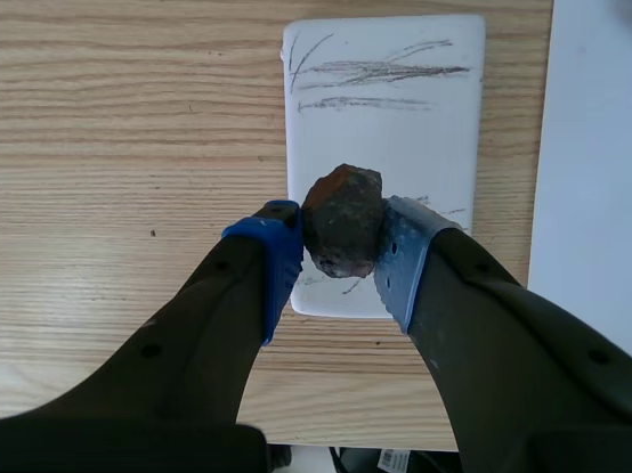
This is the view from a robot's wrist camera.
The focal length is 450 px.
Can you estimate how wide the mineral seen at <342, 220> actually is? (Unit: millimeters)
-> 23 mm.
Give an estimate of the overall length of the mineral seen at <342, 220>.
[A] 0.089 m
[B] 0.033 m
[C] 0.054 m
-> [B] 0.033 m
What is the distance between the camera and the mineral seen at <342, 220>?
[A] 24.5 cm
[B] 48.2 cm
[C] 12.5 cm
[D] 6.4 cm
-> [C] 12.5 cm
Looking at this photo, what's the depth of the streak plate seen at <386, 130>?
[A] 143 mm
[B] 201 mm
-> [A] 143 mm
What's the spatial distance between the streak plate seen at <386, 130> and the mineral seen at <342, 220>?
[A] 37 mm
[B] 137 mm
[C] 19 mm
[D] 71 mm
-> [A] 37 mm
